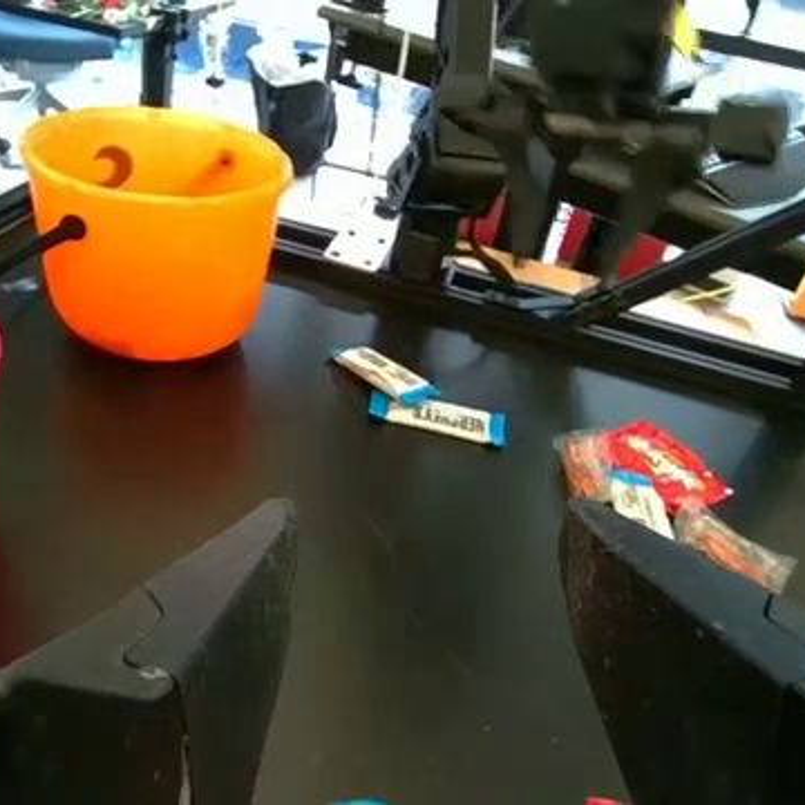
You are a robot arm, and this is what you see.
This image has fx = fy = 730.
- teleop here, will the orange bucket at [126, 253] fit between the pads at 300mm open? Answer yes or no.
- Yes
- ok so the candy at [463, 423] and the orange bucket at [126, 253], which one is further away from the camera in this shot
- The candy
